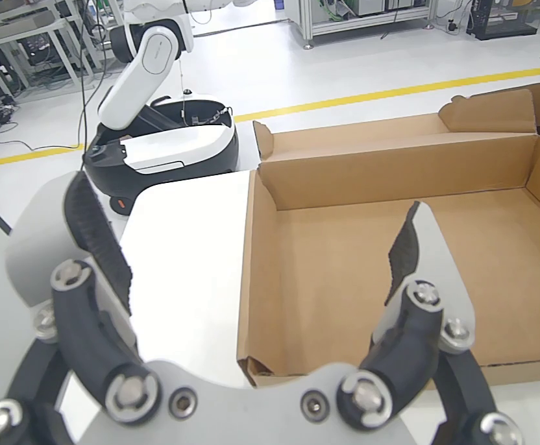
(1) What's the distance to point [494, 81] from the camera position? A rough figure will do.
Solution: 201 cm
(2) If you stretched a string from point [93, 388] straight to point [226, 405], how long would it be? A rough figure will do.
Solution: 3 cm
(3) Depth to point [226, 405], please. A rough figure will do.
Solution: 6 cm
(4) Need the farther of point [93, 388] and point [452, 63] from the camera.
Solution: point [452, 63]
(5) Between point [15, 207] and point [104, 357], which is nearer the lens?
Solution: point [104, 357]
